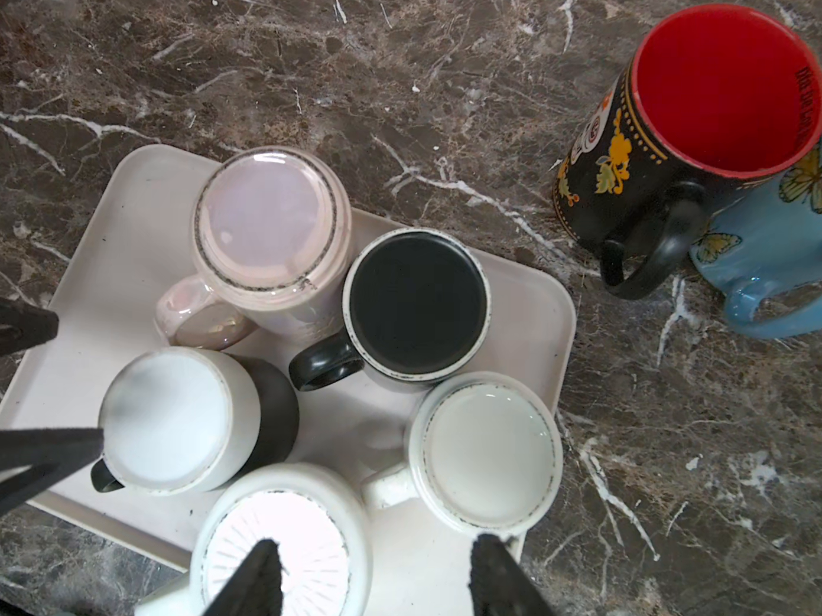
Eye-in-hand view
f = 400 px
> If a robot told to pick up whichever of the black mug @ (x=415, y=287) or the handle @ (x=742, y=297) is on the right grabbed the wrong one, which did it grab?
the black mug
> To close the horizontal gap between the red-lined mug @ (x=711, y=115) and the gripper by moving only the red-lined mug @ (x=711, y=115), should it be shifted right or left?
left
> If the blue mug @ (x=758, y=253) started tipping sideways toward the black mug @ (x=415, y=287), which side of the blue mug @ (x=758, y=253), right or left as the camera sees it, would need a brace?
left
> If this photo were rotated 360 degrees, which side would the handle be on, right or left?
right
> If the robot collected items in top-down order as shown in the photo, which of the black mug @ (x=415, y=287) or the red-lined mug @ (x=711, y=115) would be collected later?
the black mug
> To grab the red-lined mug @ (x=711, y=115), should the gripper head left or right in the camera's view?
right
